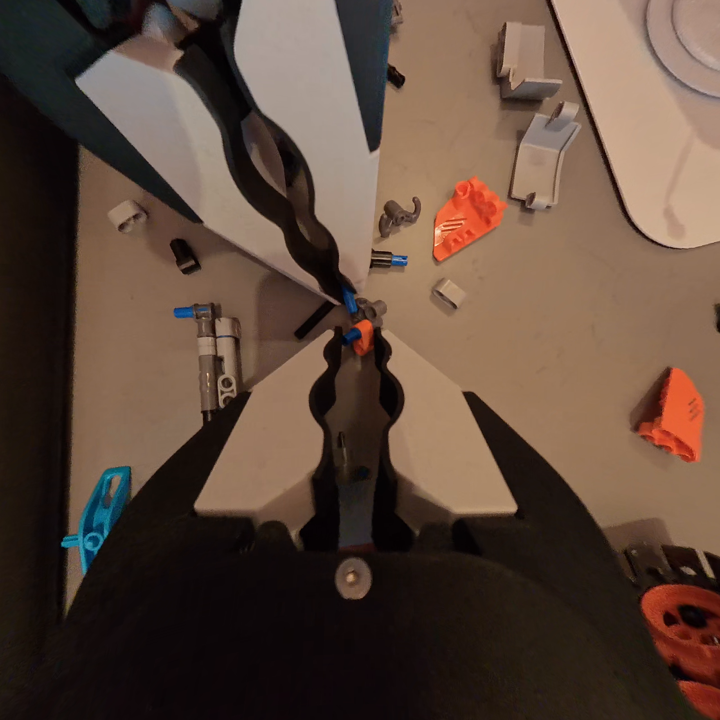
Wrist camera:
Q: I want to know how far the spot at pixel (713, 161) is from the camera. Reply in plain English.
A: Its depth is about 172 millimeters.
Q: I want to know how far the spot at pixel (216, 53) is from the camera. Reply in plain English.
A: Its depth is about 89 millimeters.
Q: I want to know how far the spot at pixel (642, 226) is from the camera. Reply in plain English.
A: Its depth is about 167 millimeters.
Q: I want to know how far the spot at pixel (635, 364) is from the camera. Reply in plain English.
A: Its depth is about 162 millimeters.
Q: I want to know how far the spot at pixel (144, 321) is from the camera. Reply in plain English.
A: Its depth is about 152 millimeters.
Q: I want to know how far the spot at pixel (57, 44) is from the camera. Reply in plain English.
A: Its depth is about 68 millimeters.
